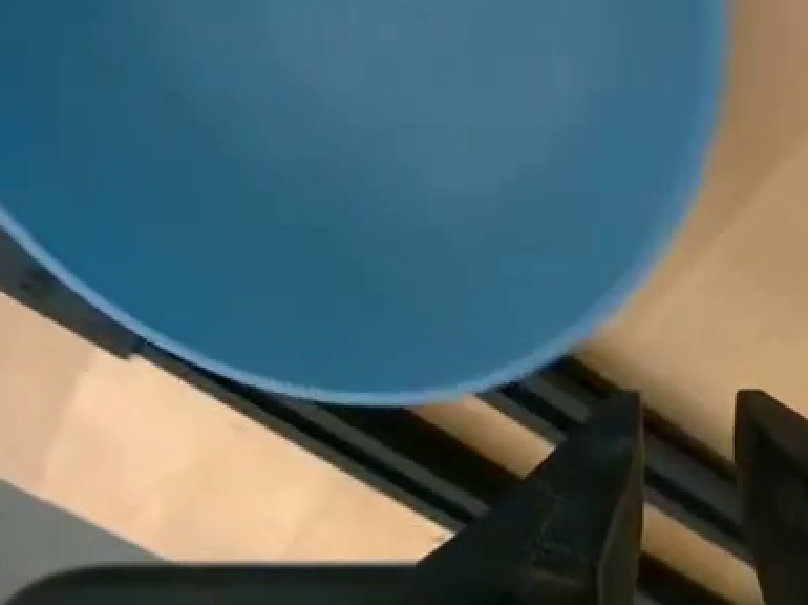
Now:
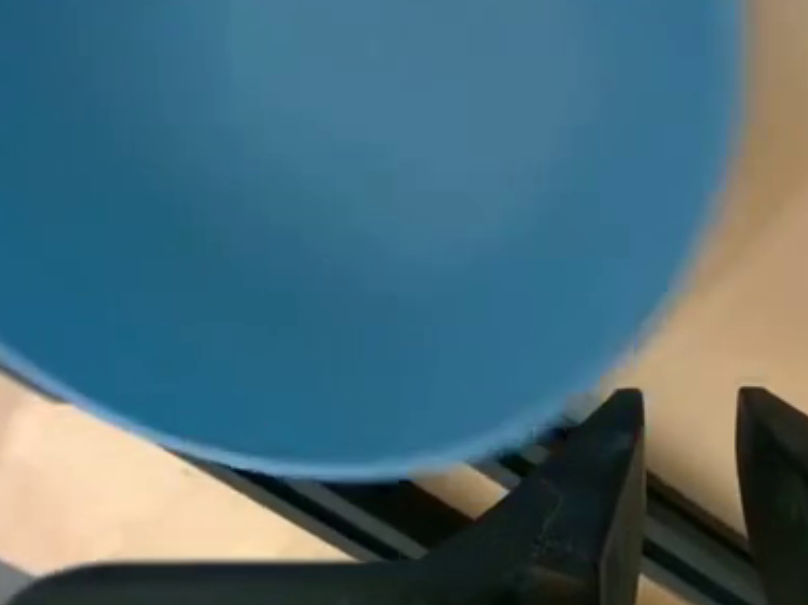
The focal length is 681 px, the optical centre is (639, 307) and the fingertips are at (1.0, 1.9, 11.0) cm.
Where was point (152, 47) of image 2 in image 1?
[197, 31]
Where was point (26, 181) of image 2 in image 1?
[104, 151]
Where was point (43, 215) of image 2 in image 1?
[119, 180]
